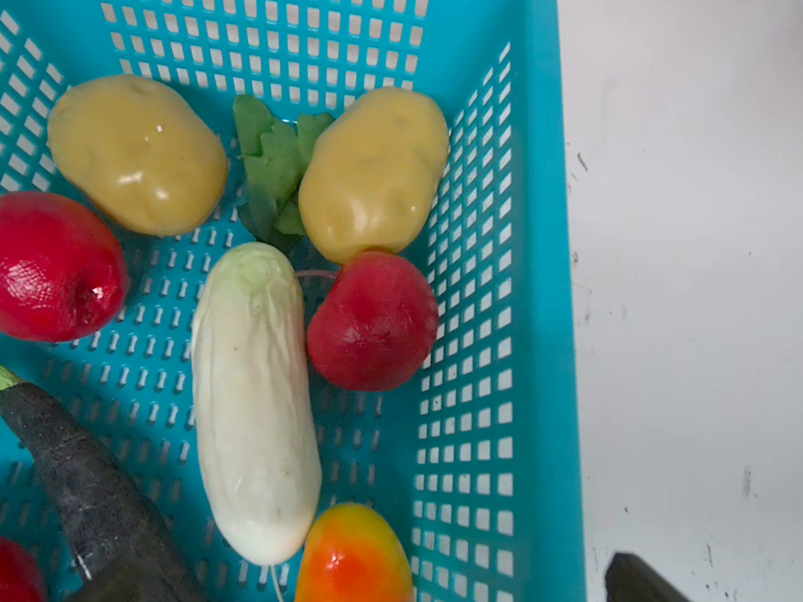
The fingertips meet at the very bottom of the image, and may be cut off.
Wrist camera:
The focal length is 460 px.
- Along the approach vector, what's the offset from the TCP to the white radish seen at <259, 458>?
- ~7.6 centimetres
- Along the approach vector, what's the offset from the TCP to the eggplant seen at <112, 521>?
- ~6.7 centimetres
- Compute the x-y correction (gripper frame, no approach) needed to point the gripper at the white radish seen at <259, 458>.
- left 4.3 centimetres, then down 3.8 centimetres
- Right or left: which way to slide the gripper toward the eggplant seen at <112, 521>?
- left
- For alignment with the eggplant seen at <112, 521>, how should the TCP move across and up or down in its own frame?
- left 10.1 centimetres, then down 6.0 centimetres
